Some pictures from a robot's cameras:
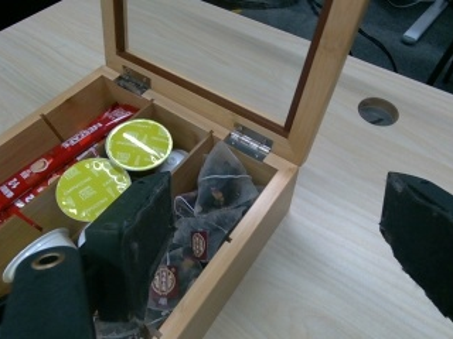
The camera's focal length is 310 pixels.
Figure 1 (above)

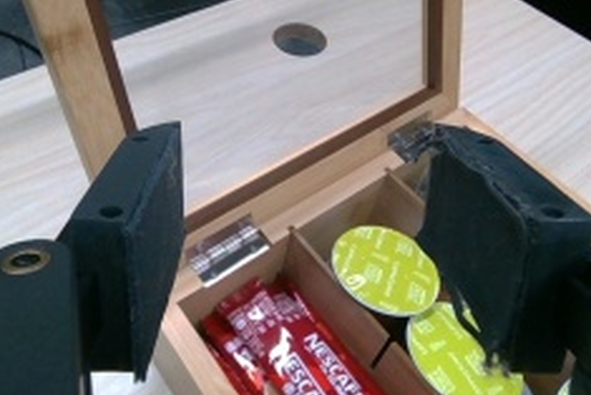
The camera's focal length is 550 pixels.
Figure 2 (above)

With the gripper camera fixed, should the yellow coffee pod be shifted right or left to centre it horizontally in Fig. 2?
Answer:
left
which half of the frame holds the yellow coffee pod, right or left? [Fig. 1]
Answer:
left
